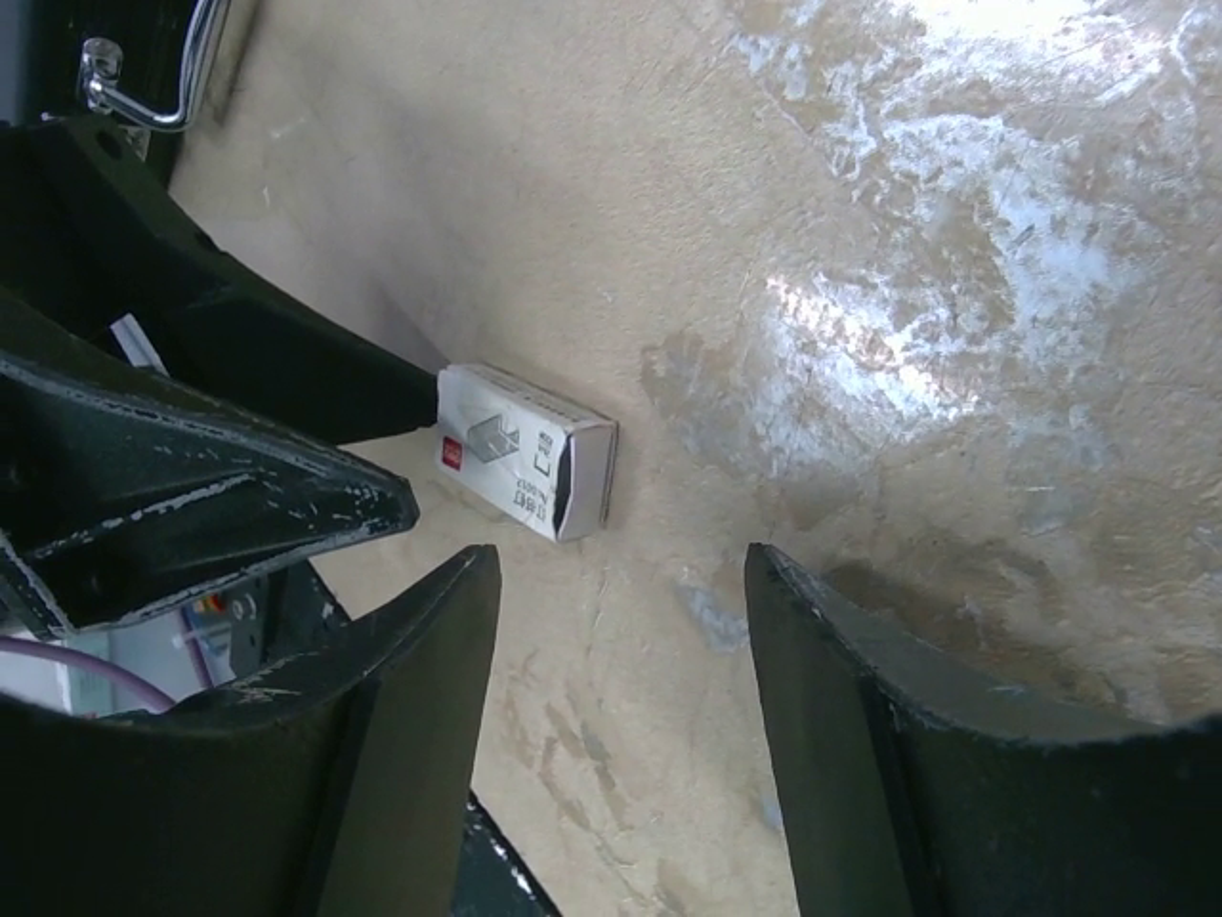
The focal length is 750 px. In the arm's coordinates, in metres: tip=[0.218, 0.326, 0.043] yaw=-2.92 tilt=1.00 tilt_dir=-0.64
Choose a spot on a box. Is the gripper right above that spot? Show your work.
Box: at (531, 449)
Going straight down, the gripper lands at: (720, 531)
Offset right in the picture ≈ -0.045 m
Offset up in the picture ≈ 0.016 m
Picture right, in the arm's axes = (cos(yaw), sin(yaw)) = (cos(-2.92), sin(-2.92)) = (-0.976, -0.220)
Picture up, in the arm's axes = (-sin(yaw), cos(yaw)) = (0.220, -0.976)
Move = offset right × picture right + offset up × picture up = -0.045 × (-0.976, -0.220) + 0.016 × (0.220, -0.976) = (0.047, -0.006) m
New position = tip + move = (0.218, 0.326) + (0.047, -0.006) = (0.265, 0.320) m
Length of the move = √(0.047² + (-0.006)²) = 0.047 m
Lined up (within 0.02 m)? 0.047 ≥ 0.02, so no
